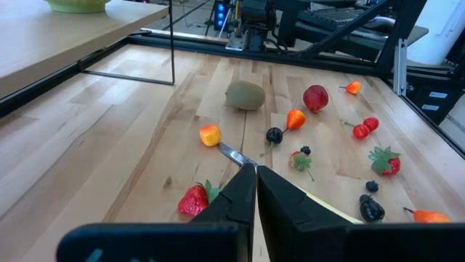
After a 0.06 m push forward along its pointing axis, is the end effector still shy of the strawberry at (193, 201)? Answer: yes
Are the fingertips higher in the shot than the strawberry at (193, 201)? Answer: Yes.
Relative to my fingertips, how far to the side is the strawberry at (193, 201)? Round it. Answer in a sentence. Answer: The horizontal offset in the image from the tool tip to the strawberry at (193, 201) is 0.05 m left.
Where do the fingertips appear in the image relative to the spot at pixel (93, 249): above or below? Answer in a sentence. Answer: In the image, the fingertips are above the spot at pixel (93, 249).
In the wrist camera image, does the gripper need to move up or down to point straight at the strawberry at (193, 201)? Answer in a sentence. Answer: For the fingers to point right at the strawberry at (193, 201), the wrist-cam view says move down.
